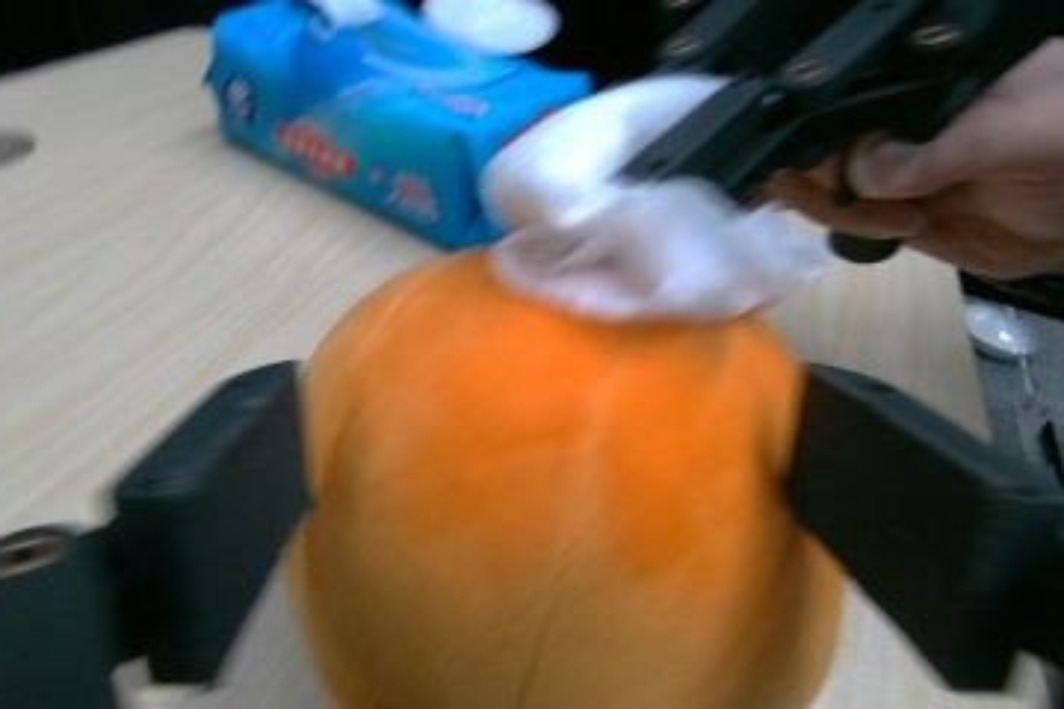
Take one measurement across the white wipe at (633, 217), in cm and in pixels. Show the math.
Physical size ≈ 4.2 cm
Edges: (566, 111), (697, 318)
Size in the image = sqrt((697 - 566)^2 + (318 - 111)^2) = 245 px
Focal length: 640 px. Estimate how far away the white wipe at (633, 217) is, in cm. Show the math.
Distance = focal length * physical size / size in the image = 640 * 4.2 / 245 = 11.0 cm
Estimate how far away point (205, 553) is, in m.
0.06
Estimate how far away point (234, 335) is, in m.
0.26
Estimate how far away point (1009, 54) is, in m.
0.13
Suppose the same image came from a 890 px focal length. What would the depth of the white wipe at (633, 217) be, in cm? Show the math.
Distance = focal length * physical size / size in the image = 890 * 4.2 / 245 = 15.3 cm
